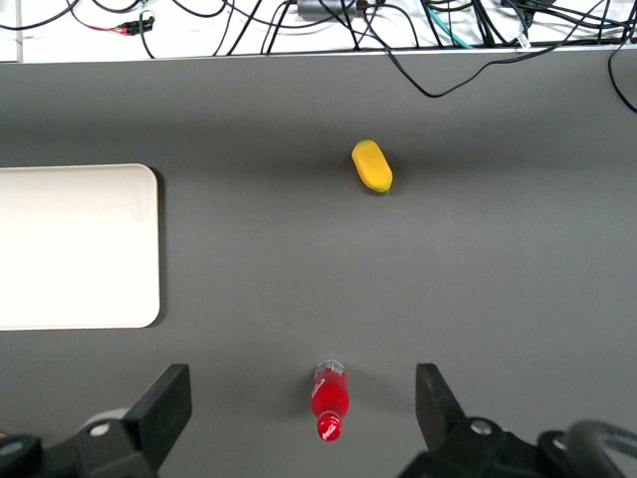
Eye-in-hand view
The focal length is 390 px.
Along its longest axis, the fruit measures eighty-eight millimetres.
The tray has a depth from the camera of six hundred twenty-nine millimetres.
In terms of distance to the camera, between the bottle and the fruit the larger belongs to the fruit.
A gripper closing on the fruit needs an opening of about forty-six millimetres.
